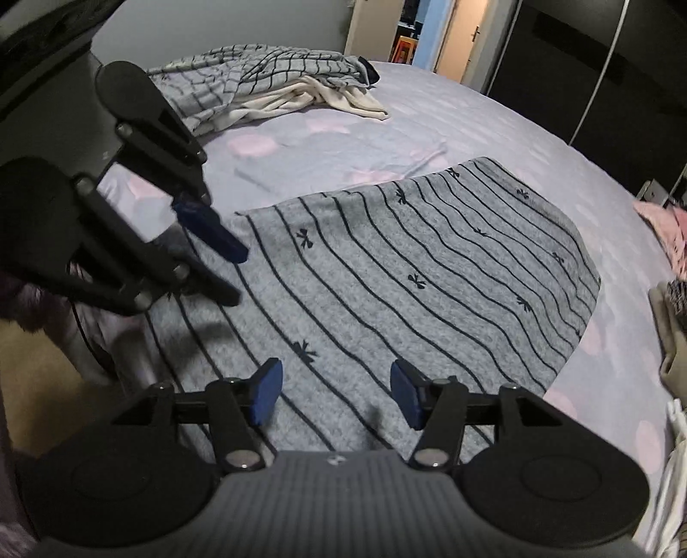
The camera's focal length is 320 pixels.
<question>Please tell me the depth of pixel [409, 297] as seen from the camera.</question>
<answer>Approx. 0.251 m</answer>
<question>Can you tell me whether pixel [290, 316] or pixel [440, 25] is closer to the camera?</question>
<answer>Pixel [290, 316]</answer>
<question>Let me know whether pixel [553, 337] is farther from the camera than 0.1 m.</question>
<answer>Yes</answer>
